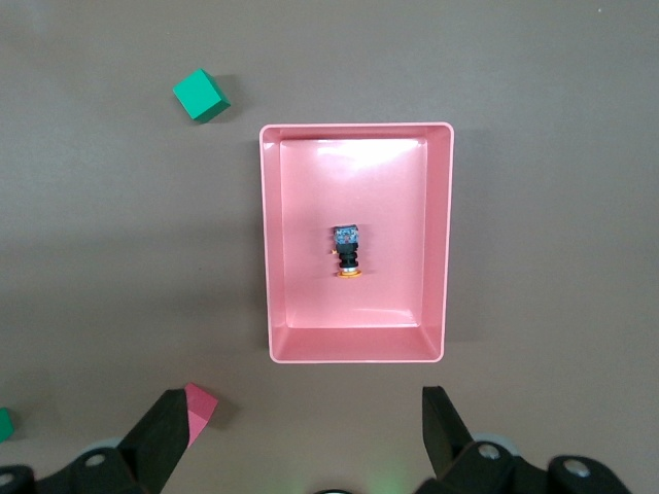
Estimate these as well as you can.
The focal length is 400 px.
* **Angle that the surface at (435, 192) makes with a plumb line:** 4 degrees
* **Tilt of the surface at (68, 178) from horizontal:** 0 degrees
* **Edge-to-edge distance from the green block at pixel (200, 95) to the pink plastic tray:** 70 mm
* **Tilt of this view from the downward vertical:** 12 degrees
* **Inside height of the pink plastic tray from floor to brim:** 92 mm
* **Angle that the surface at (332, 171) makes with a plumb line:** 89 degrees
